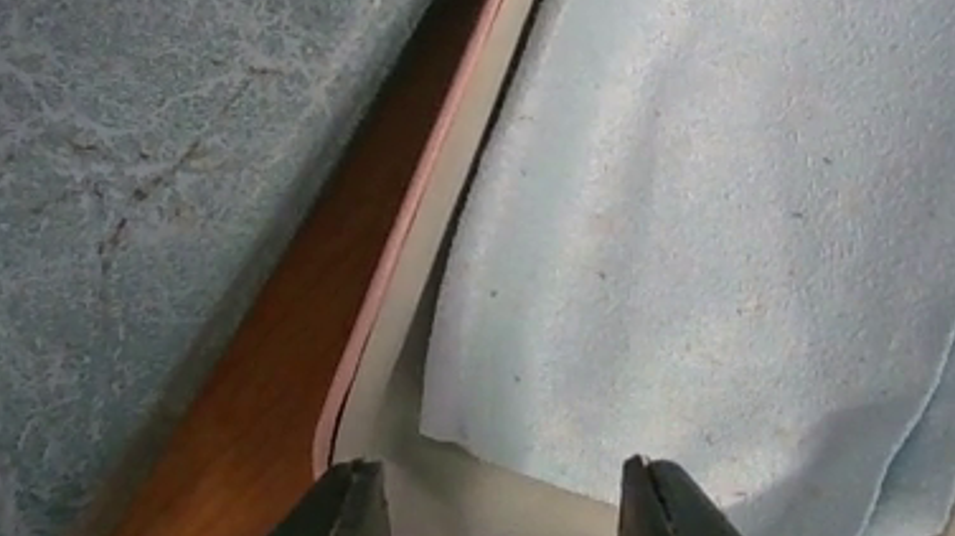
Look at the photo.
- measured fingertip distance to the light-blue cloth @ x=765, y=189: 2.0 inches
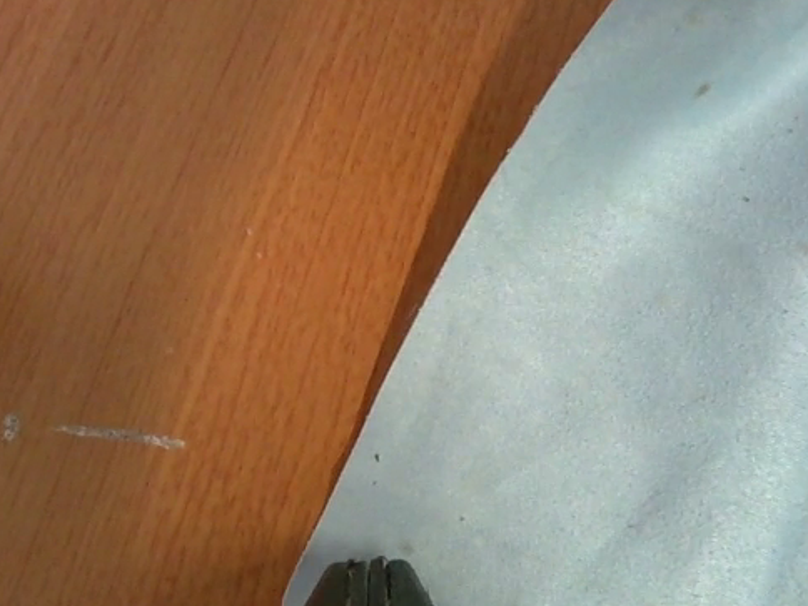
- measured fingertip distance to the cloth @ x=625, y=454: 1.7 inches
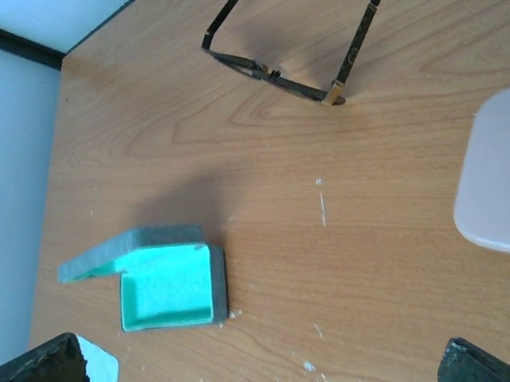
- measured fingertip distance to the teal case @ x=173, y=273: 11.4 inches
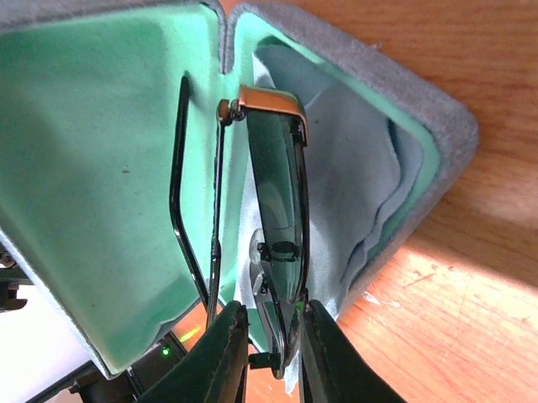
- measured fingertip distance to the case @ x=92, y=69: 3.1 inches
